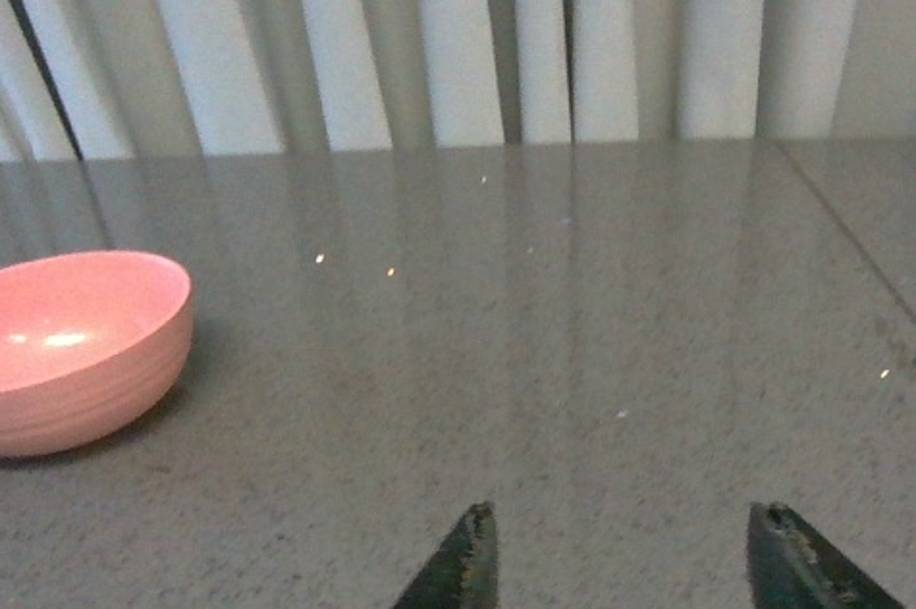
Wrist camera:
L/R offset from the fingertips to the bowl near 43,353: Left 27 centimetres.
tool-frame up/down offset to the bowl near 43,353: Down 13 centimetres.
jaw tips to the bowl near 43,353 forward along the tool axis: 27 centimetres.
